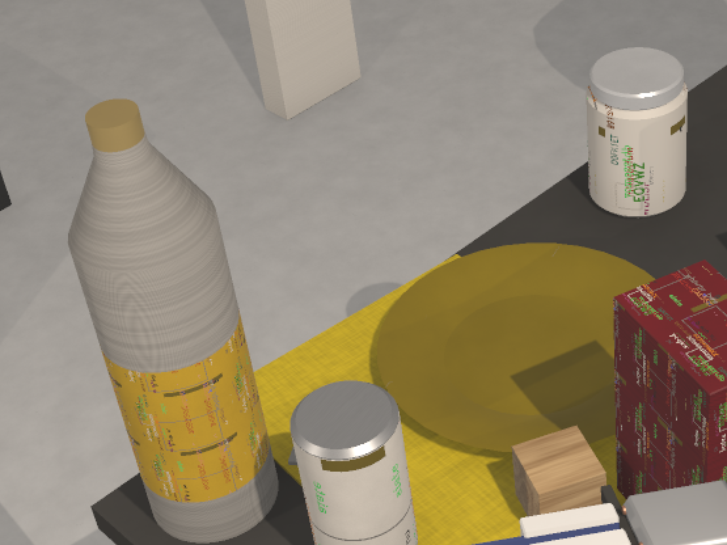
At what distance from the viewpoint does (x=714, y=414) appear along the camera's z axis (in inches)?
31.49

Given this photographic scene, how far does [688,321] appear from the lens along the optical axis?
2.741 feet

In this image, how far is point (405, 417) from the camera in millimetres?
1042

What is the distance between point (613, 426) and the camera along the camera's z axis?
98.8cm

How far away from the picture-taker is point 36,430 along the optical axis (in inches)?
88.64

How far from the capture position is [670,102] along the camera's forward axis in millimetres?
1129

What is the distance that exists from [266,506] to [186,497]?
63mm

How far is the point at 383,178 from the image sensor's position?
2654 millimetres

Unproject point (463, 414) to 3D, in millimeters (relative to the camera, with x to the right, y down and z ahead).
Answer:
(70, 99, 1022)

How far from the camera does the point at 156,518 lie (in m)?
0.991

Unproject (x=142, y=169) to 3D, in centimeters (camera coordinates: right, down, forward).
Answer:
(-12.4, -5.8, 82.5)

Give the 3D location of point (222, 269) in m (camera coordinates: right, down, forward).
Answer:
(-0.084, -0.002, 0.875)

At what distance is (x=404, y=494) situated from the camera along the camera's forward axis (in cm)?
90.1
